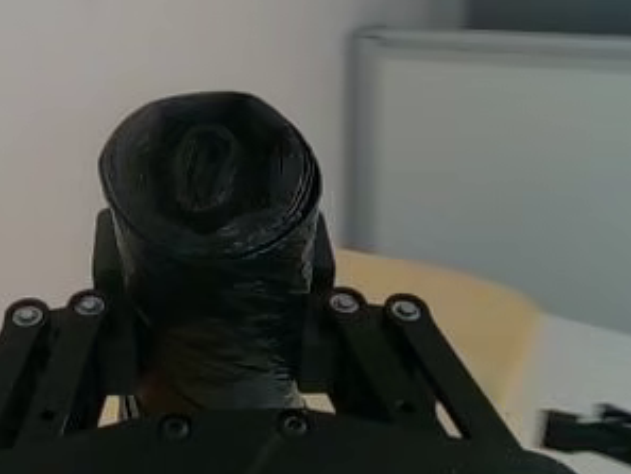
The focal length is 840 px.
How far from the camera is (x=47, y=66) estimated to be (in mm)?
547

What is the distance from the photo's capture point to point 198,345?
0.510ft

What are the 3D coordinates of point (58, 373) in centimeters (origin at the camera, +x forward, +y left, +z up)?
(13.9, 4.3, -2.3)

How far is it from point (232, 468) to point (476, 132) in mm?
840

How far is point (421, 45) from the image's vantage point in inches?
35.85

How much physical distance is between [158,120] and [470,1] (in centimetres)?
104.2

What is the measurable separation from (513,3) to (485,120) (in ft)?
0.890

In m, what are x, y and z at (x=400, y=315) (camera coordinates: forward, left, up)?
(0.157, -0.015, -0.014)

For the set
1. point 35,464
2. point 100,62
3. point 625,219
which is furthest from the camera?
point 625,219

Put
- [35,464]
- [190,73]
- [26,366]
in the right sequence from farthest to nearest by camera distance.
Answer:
[190,73], [26,366], [35,464]

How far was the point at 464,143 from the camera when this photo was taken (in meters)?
0.928

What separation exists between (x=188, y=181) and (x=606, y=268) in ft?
2.700

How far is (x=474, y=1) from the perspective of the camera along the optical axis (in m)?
1.120

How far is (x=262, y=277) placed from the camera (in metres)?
0.149

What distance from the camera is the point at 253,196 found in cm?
14.9

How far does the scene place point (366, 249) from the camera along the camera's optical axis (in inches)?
40.78

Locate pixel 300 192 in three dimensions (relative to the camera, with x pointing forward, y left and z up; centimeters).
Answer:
(14.9, 0.3, 0.8)

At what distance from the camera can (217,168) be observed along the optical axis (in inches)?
5.91

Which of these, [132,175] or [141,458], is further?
[132,175]

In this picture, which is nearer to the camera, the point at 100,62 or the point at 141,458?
the point at 141,458

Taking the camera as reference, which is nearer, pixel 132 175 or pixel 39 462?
pixel 39 462

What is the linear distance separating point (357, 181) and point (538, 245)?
21.3 cm

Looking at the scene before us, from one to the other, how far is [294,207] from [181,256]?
0.022 metres
